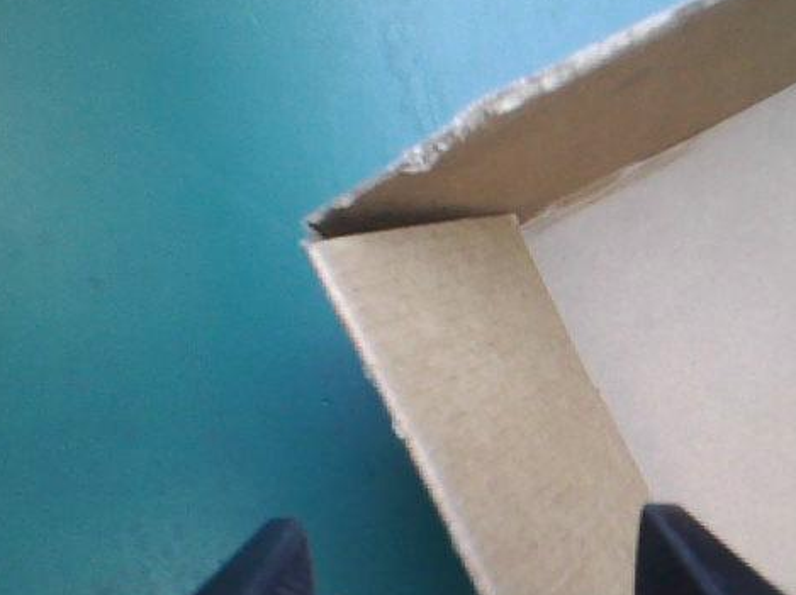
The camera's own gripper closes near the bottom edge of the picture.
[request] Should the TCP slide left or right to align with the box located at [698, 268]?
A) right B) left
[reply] A
